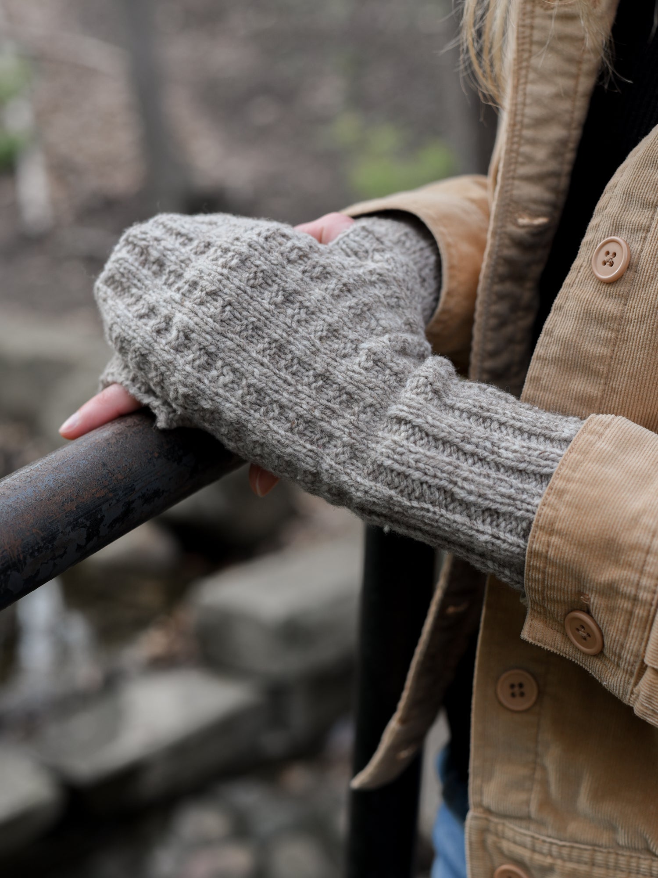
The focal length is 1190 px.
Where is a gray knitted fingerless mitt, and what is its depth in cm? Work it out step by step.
Pixel: (327, 376)
Edges: (116, 249), (538, 502)
Span in pixels = √((538 - 116)² + (502 - 249)²) = 492 px
Physical span ≈ 23.0 cm
Distance = focal length · physical span / span in pixels = 1190 · 23.0 / 492 = 55.6 cm
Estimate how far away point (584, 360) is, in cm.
56.9
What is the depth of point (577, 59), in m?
0.605
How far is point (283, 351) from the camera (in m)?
0.559
